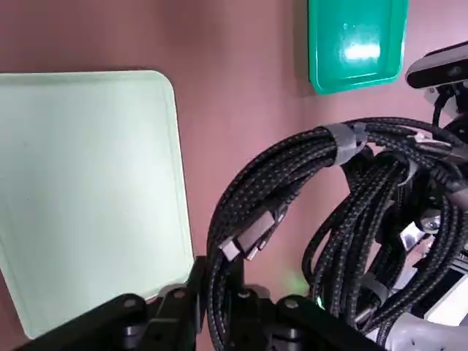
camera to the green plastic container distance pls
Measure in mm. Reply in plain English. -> Its depth is about 580 mm.
